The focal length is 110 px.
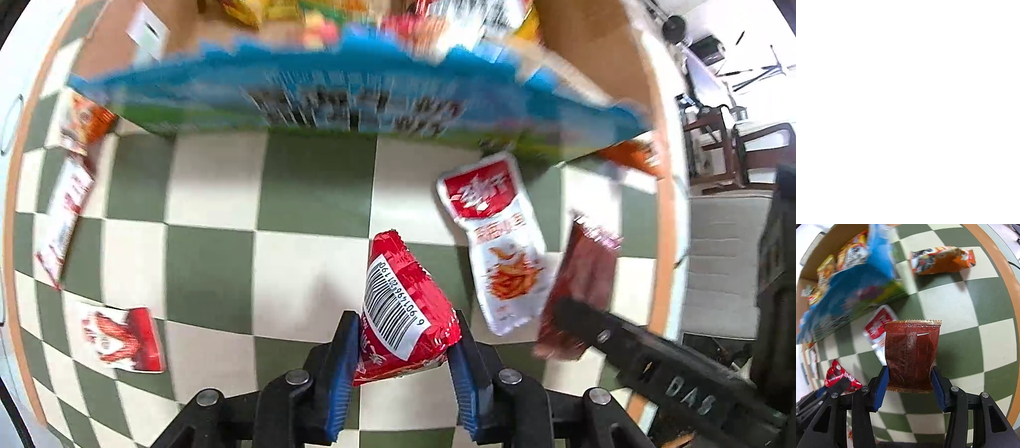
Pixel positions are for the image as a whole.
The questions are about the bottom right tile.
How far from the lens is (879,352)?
0.554ft

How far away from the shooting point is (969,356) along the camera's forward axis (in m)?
0.124

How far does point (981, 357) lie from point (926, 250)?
0.183 m

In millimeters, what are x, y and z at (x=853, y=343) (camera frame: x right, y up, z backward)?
(-106, -13, -189)

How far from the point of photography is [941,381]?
0.077 m

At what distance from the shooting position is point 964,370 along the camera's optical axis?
12.7 centimetres

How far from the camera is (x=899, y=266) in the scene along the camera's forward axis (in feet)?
0.510

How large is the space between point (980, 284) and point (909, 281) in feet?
0.356

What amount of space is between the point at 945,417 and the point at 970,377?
0.087 meters

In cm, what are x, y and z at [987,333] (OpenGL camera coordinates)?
(10.7, 0.4, -11.5)

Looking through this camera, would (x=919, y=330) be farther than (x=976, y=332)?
No

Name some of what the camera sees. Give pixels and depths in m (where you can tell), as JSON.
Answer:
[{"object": "red packet", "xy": [840, 376]}, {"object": "orange bag", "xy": [943, 260]}, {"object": "dark brown foil packet", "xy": [912, 351], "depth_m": 0.094}]

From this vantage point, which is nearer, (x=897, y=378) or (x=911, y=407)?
(x=897, y=378)

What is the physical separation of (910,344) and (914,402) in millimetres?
121

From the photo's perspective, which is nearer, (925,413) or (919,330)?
(919,330)

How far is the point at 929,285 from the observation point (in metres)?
0.140

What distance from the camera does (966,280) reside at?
0.122 meters

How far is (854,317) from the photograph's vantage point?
0.174m
